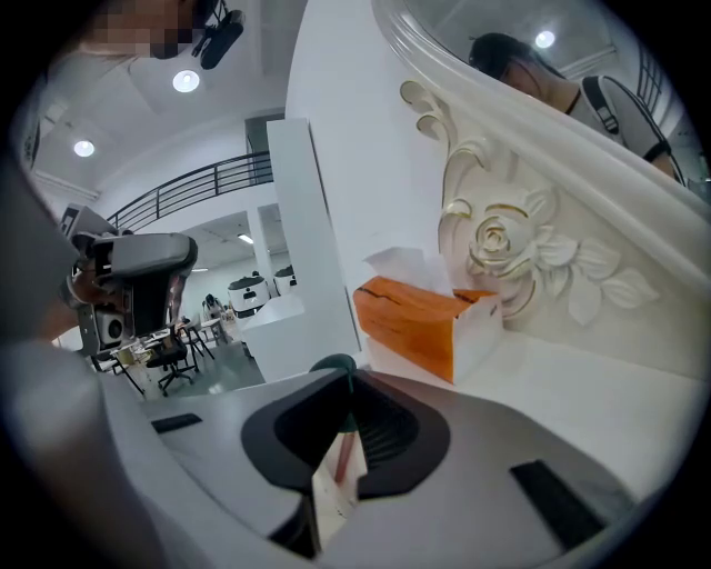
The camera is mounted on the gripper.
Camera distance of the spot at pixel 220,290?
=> 3.99 metres
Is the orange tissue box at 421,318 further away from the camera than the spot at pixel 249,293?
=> no
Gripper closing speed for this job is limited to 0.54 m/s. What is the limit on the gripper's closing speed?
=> 0.54 m/s
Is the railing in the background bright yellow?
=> No, it is dark
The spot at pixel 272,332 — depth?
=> 0.83 metres
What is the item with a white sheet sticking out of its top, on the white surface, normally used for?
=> Dispensing tissues
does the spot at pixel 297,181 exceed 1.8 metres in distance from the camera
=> no
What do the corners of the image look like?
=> Black, from the round fisheye view
